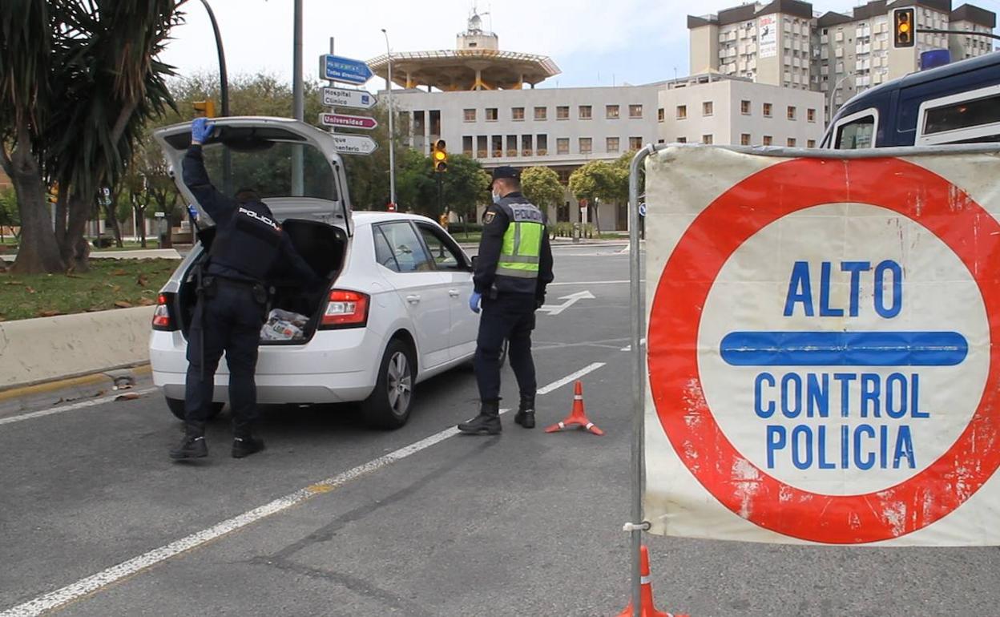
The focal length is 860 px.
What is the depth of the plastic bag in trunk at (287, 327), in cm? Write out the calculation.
Opposite edges: (262, 325), (306, 325)
Physical size ≈ 31.1 cm
Size in the image = 306 - 262 = 44 px
Depth = focal length × physical size / size in the image = 860 × 31.1 / 44 = 607.9 cm
